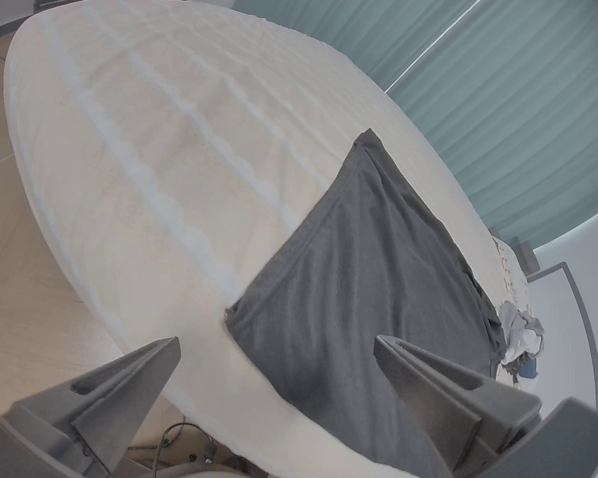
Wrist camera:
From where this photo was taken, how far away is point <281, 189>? Looks like 18.7 cm.
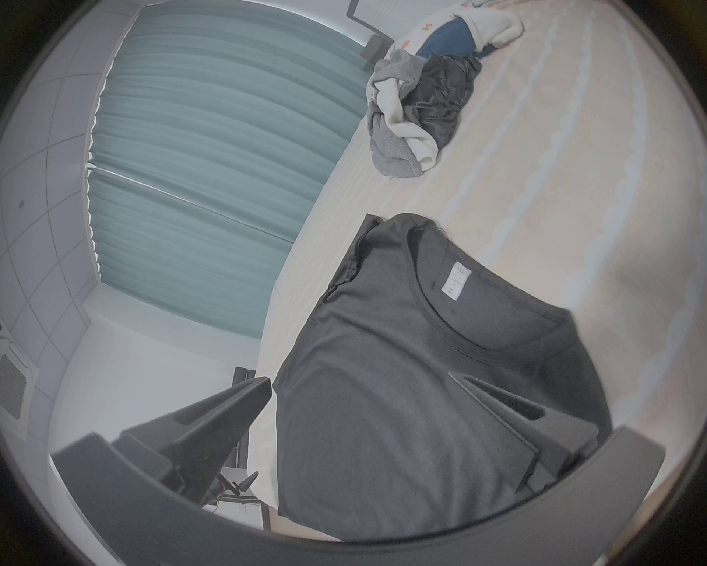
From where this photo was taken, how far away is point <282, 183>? Looks like 137.2 cm.
